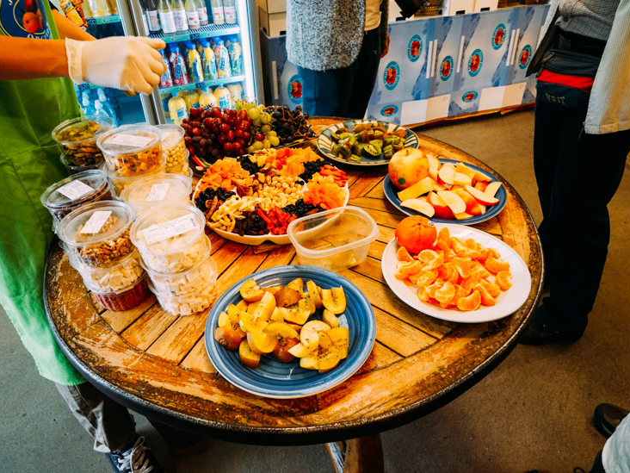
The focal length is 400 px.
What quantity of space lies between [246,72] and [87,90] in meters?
1.17

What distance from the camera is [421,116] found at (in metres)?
3.99

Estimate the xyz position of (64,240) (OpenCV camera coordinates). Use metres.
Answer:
(-0.58, 0.01, 0.92)

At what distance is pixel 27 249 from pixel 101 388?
534mm

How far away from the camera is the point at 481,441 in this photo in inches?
67.1

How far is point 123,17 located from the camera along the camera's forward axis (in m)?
2.47

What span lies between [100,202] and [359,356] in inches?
30.3

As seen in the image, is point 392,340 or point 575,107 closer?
point 392,340

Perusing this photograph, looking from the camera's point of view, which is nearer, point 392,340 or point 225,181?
point 392,340

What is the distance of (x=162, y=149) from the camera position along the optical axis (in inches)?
49.7

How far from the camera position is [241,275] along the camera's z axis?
1.13 meters

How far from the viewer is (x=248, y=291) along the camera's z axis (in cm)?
96

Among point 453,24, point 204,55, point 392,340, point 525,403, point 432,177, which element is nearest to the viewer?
point 392,340

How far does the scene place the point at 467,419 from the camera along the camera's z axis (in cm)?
178

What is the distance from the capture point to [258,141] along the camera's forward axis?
5.51ft

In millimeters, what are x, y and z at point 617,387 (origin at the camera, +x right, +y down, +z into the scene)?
(1410, 702, 1878)

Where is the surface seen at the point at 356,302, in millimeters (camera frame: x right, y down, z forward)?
(99, 157, 952)

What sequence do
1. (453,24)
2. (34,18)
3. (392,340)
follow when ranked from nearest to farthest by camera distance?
(392,340), (34,18), (453,24)

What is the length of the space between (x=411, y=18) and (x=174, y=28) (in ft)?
6.37

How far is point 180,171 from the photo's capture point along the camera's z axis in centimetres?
140

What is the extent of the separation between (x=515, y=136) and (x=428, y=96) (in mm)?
963

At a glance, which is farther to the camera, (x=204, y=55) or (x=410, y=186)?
(x=204, y=55)

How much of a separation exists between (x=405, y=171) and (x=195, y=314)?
0.82m
